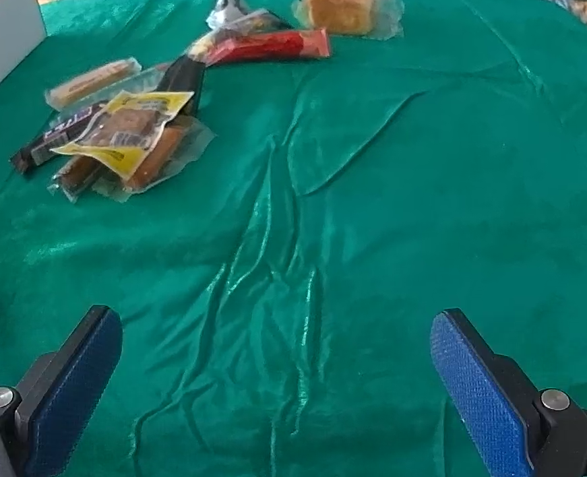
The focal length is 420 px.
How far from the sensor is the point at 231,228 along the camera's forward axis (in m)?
0.246

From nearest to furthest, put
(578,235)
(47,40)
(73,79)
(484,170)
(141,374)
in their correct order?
(141,374)
(578,235)
(484,170)
(73,79)
(47,40)

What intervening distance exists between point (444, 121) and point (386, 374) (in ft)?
0.709

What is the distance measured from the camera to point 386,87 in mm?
345

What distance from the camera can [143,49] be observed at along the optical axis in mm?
418

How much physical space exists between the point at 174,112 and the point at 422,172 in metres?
0.187

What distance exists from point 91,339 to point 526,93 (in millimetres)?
408

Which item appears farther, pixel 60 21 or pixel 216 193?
pixel 60 21

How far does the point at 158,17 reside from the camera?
484mm

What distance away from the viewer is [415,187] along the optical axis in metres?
0.267

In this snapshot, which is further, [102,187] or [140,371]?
[102,187]

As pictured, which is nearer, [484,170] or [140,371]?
[140,371]

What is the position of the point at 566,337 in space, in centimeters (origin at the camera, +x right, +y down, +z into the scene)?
(15.3, 5.9, 19.2)

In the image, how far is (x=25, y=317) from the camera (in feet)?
0.668

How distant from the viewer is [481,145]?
295 millimetres

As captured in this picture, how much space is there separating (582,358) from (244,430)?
0.182 m

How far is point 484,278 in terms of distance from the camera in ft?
0.724

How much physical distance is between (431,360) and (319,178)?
13.9cm

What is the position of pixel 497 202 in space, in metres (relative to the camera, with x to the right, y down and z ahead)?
(0.139, -0.022, 0.257)

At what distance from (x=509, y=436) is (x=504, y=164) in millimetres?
258

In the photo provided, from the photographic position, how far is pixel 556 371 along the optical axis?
0.180 metres

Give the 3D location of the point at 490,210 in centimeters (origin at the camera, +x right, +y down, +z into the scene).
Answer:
(13.1, -1.6, 25.3)

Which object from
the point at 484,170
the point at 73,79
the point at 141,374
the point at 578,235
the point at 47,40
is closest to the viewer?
the point at 141,374
